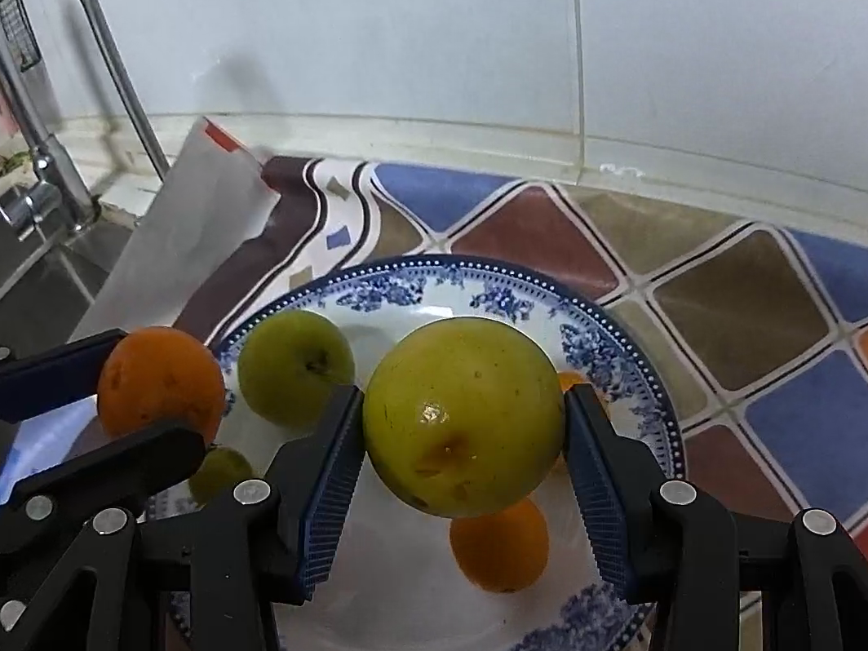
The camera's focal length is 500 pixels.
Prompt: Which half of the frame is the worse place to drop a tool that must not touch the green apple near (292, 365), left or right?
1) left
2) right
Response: 1

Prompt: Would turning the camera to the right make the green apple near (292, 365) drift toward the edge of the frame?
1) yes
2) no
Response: 1

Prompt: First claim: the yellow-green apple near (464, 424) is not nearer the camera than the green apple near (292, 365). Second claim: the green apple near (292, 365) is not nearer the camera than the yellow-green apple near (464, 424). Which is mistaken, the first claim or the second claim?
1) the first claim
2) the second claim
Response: 1

